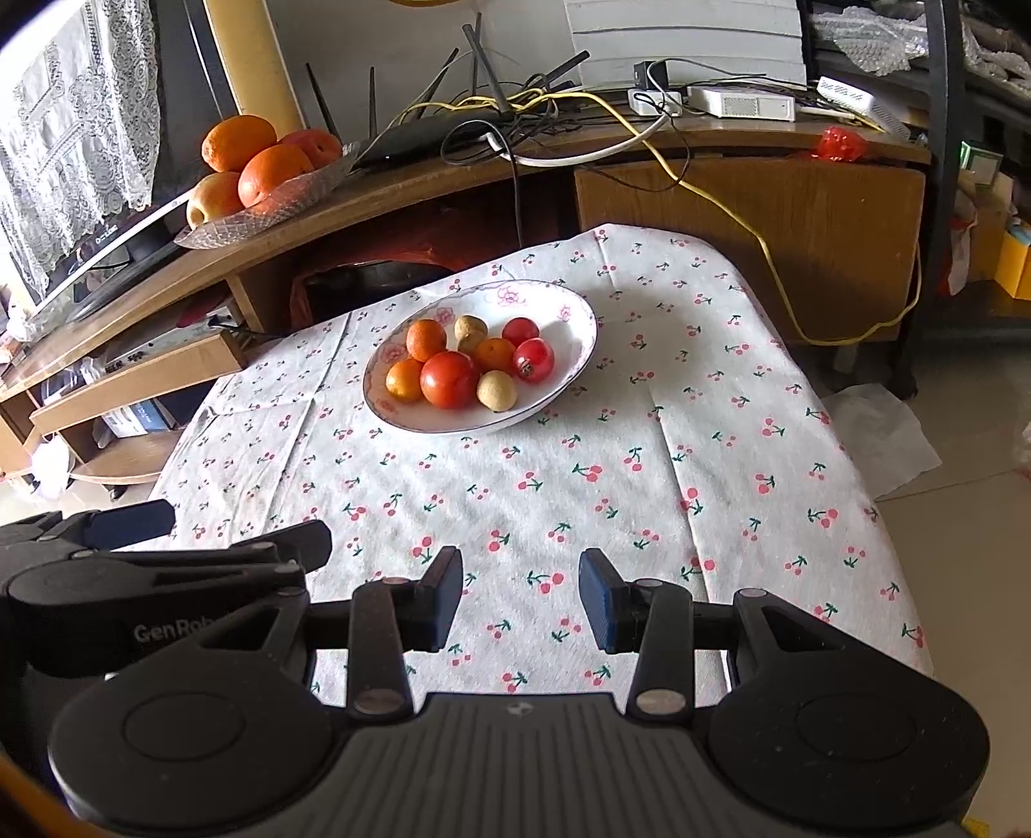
I'd like to know the width of the small red tomato @ 535,359. A rough figure will do. Answer in a sentence.
That'd be about 3 cm.
Camera distance of the cloth @ 693,455? A rough figure will do. Answer in a sentence.
I'd estimate 28 cm.
How far off is the cloth @ 693,455 from the fruit bowl @ 306,190? A rough figure will do. Answer in a sentence.
I get 43 cm.
